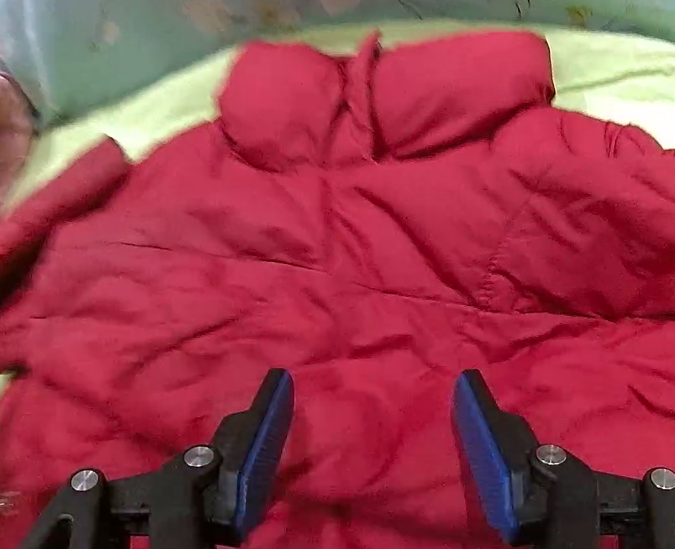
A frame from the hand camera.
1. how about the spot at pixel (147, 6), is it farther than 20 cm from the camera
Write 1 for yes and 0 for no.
1
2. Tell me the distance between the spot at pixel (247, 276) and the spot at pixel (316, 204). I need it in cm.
~5 cm
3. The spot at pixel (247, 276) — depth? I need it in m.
~0.19 m
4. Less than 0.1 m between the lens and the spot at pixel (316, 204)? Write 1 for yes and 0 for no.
0
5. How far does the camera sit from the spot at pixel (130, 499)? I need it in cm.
~6 cm
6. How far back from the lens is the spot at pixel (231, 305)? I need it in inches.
~7 in
